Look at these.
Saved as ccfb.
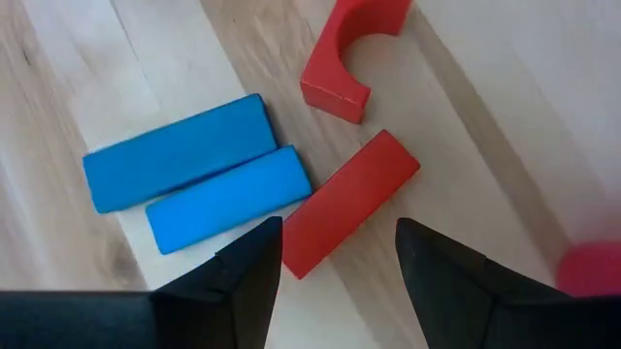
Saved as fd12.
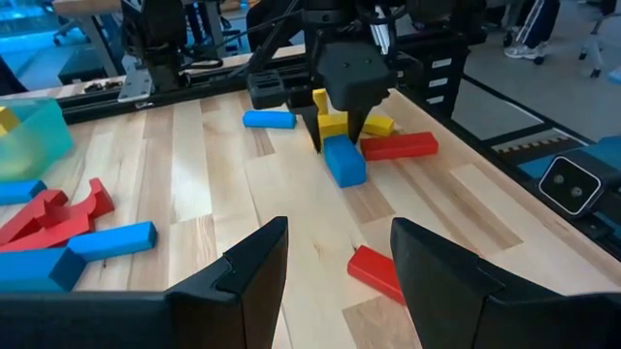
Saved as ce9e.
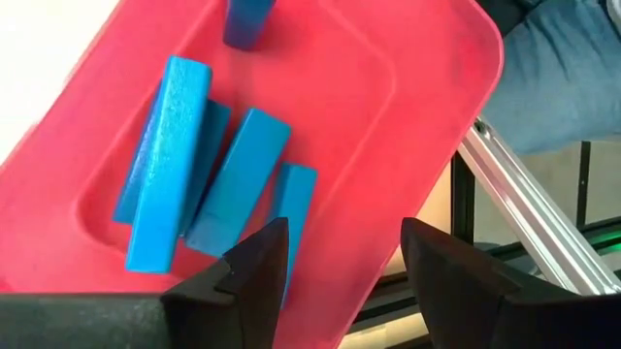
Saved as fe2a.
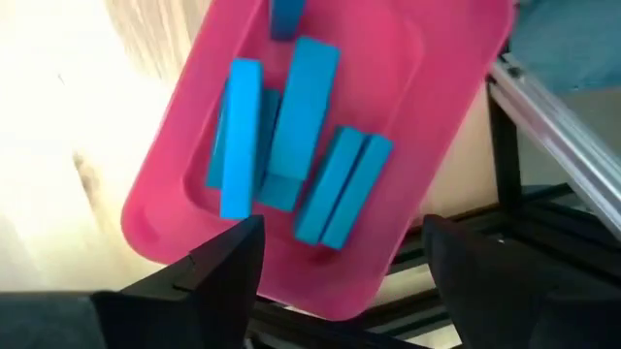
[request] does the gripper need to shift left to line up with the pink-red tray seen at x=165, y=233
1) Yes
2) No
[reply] 1
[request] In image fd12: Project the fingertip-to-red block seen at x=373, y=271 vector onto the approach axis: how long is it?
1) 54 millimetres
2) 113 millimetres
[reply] 2
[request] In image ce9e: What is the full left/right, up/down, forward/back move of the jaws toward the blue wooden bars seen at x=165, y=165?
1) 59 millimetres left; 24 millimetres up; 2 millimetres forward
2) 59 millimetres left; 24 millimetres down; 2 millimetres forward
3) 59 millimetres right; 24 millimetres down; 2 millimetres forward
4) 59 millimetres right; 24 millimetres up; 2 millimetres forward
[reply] 1
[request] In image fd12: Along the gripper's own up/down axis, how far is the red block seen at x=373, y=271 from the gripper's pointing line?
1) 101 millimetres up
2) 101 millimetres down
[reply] 2
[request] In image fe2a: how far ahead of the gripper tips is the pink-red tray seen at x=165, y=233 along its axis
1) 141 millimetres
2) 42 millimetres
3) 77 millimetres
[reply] 2
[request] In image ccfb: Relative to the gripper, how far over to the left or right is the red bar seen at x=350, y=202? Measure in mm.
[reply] 6 millimetres right
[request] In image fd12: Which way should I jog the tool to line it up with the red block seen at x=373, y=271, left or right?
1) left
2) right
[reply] 2
